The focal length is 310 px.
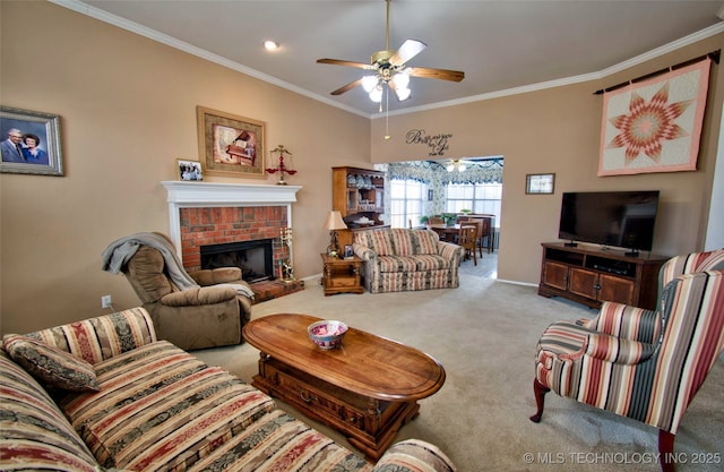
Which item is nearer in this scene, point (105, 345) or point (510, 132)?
point (105, 345)

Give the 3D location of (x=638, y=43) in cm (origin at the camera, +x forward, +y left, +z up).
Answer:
(322, -290, 202)

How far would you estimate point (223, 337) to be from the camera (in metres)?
2.66

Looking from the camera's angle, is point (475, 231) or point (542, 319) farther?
point (475, 231)

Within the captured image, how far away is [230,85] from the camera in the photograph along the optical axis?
3781 millimetres

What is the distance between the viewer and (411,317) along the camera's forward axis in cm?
344

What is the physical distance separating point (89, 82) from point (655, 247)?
608 centimetres

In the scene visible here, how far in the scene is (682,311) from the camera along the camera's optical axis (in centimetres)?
130

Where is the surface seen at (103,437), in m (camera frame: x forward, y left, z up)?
(1.15, 0.97, -0.75)

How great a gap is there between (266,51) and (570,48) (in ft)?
10.9

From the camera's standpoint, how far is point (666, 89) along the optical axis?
3277mm

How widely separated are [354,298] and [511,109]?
363 cm

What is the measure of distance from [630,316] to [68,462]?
2.65m

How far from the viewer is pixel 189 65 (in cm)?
340

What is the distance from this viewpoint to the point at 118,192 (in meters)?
2.99

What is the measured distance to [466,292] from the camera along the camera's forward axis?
14.3 feet

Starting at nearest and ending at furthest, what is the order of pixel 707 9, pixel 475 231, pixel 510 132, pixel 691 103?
1. pixel 707 9
2. pixel 691 103
3. pixel 510 132
4. pixel 475 231

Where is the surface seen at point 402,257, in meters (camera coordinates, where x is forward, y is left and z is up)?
(4.71, -0.62, -0.33)

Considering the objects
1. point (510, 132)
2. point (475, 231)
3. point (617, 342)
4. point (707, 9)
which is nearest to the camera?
point (617, 342)

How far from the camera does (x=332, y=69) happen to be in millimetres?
3906

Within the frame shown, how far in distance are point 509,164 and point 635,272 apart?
2.17 m

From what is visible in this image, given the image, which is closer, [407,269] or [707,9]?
[707,9]

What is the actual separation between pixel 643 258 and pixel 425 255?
8.29 feet
